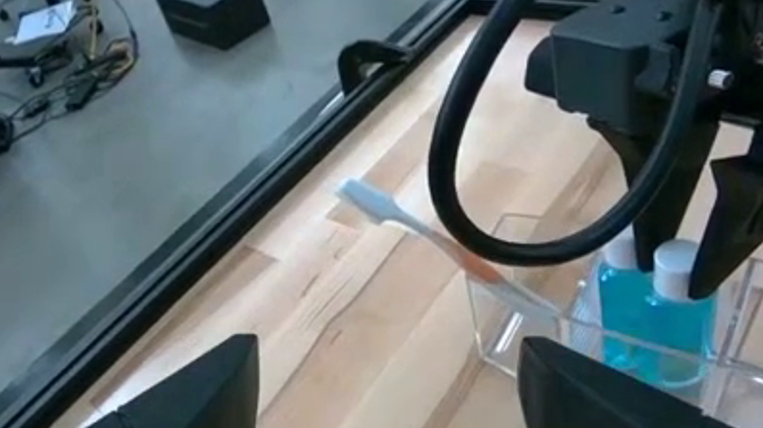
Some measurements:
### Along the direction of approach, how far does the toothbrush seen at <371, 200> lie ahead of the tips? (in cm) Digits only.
19.0

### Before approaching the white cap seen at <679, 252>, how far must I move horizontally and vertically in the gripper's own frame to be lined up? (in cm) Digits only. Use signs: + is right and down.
(15.0, 4.3)

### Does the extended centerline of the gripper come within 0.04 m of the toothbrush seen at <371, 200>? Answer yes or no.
Yes.

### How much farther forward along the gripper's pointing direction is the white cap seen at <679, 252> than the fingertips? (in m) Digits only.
0.173

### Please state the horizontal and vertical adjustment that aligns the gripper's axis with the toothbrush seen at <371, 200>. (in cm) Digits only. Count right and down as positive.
(0.8, 2.3)

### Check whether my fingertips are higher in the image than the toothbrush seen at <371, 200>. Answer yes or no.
No.

